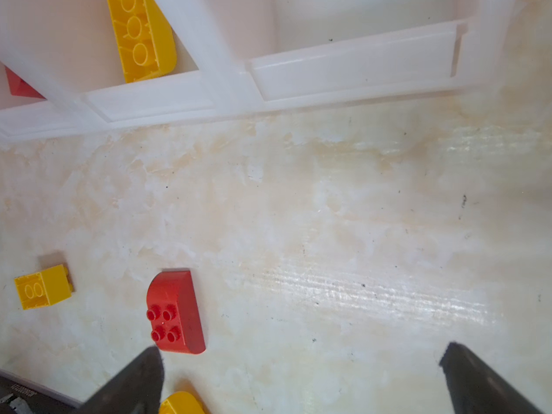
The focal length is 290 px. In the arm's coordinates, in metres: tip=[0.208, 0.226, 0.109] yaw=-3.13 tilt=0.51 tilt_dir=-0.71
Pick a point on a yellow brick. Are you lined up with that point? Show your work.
Yellow brick: at (45, 287)
Going straight down, the gripper lands at: (359, 260)
Error right in the image ≈ -0.288 m
Error up in the image ≈ -0.055 m
Image right, in the arm's axes = (cos(yaw), sin(yaw)) = (cos(-3.13), sin(-3.13)) = (-1.000, -0.012)
Image up, in the arm's axes = (-sin(yaw), cos(yaw)) = (0.012, -1.000)
Move = error right × image right + error up × image up = -0.288 × (-1.000, -0.012) + (-0.055) × (0.012, -1.000) = (0.287, 0.058) m
New position = tip + move = (0.208, 0.226) + (0.287, 0.058) = (0.495, 0.284) m
Distance to move = √(0.287² + 0.058²) = 0.293 m
Lined up (within 0.02 m)? 0.293 ≥ 0.02, so no
